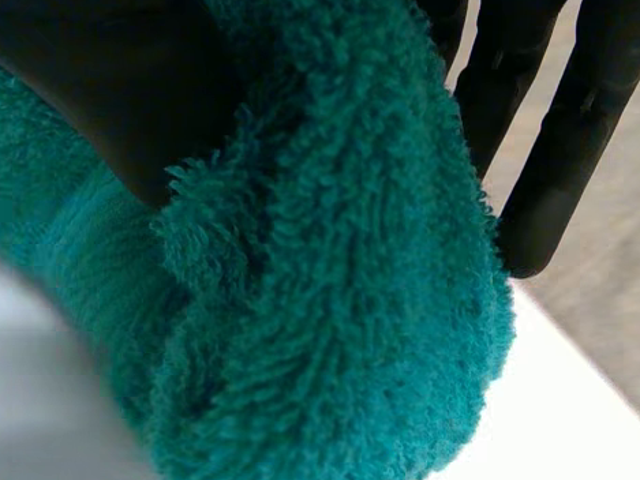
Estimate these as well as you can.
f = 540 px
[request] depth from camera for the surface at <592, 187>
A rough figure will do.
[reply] 0.60 metres.
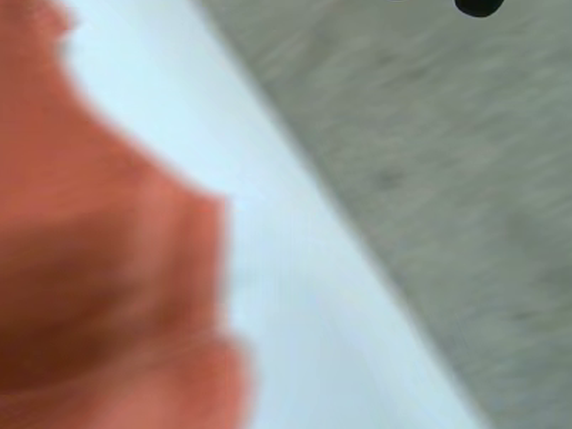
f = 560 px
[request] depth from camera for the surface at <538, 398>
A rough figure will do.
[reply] 0.65 metres.
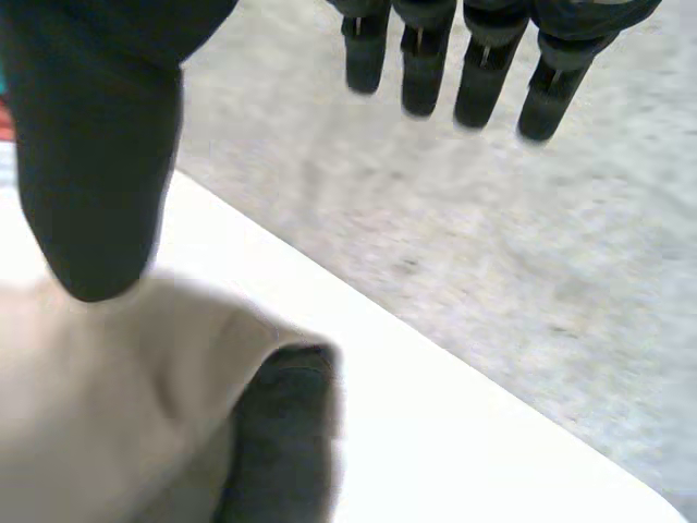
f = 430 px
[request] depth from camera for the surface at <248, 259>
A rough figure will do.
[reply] 0.52 metres.
